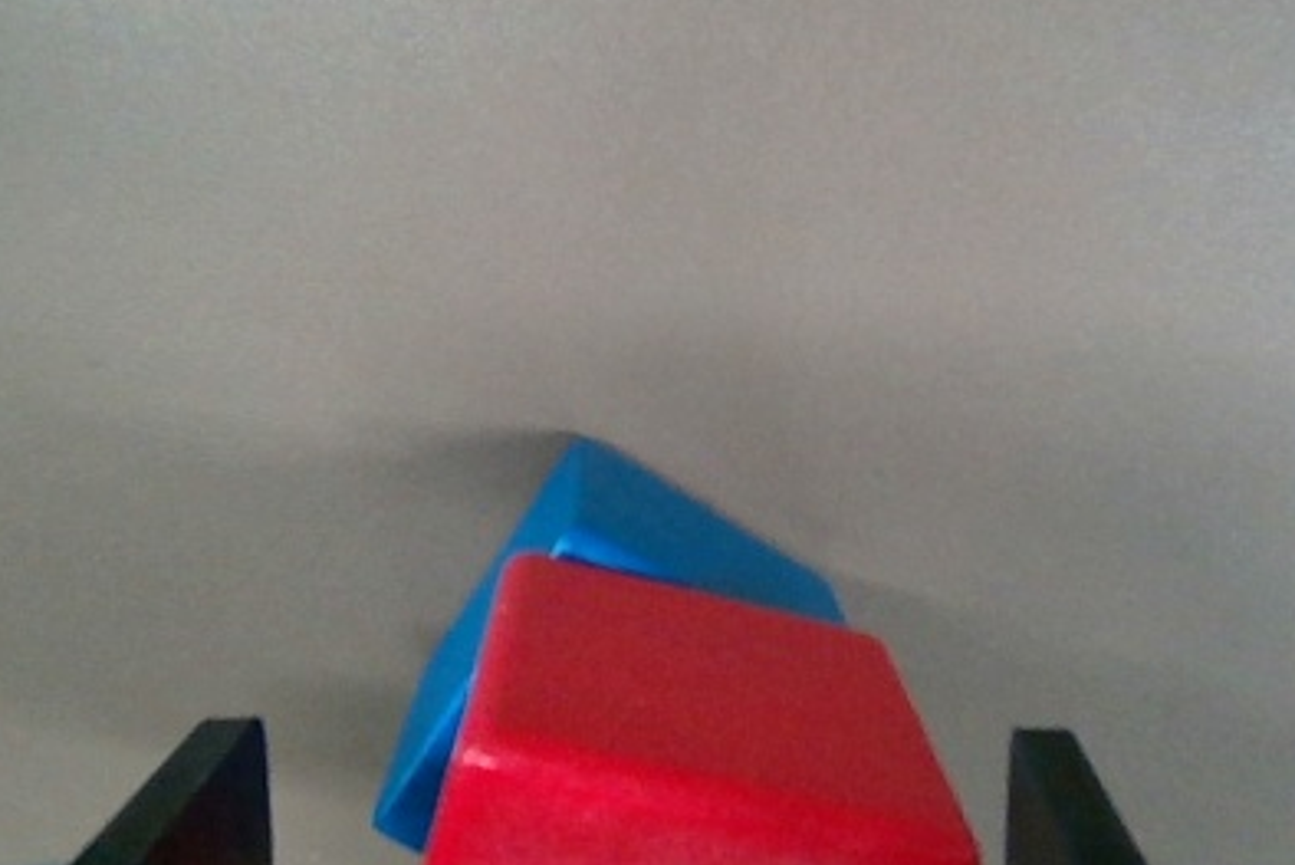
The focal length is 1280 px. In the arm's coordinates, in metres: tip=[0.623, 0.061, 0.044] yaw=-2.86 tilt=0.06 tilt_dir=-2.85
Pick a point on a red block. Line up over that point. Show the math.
Red block: pixel (701, 853)
Going straight down, the gripper lands at: (650, 761)
Gap right in the picture ≈ 0.005 m
Gap up in the picture ≈ 0.013 m (measured parallel to the ground, though from here the point appears below the landing spot)
Picture right, in the arm's axes = (cos(yaw), sin(yaw)) = (cos(-2.86), sin(-2.86)) = (-0.961, -0.278)
Picture up, in the arm's axes = (-sin(yaw), cos(yaw)) = (0.278, -0.961)
Move = gap right × picture right + gap up × picture up = 0.005 × (-0.961, -0.278) + 0.013 × (0.278, -0.961) = (-0.001, -0.014) m
Target = tip + move = (0.623, 0.061) + (-0.001, -0.014) = (0.622, 0.047) m
Distance to move = √((-0.001)² + (-0.014)²) = 0.014 m
Lined up to begin with (within 0.02 m)? 0.014 < 0.02, so yes
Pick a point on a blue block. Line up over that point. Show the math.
Blue block: pixel (606, 514)
Going straight down, the gripper lands at: (650, 761)
Gap right in the picture ≈ -0.005 m
Gap up in the picture ≈ 0.030 m
Picture right, in the arm's axes = (cos(yaw), sin(yaw)) = (cos(-2.86), sin(-2.86)) = (-0.961, -0.278)
Picture up, in the arm's axes = (-sin(yaw), cos(yaw)) = (0.278, -0.961)
Move = gap right × picture right + gap up × picture up = -0.005 × (-0.961, -0.278) + 0.030 × (0.278, -0.961) = (0.013, -0.027) m
Target = tip + move = (0.623, 0.061) + (0.013, -0.027) = (0.636, 0.034) m
Distance to move = √(0.013² + (-0.027)²) = 0.030 m
Lined up to begin with (within 0.02 m)? 0.030 ≥ 0.02, so no
